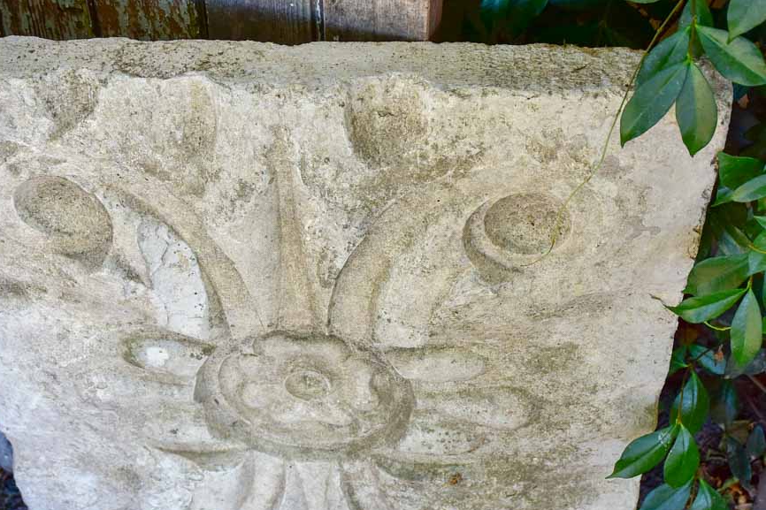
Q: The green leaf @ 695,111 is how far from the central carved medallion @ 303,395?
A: 361mm
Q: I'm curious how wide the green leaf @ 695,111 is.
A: 25mm
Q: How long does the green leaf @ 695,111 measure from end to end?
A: 51mm
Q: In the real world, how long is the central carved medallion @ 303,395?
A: 161mm
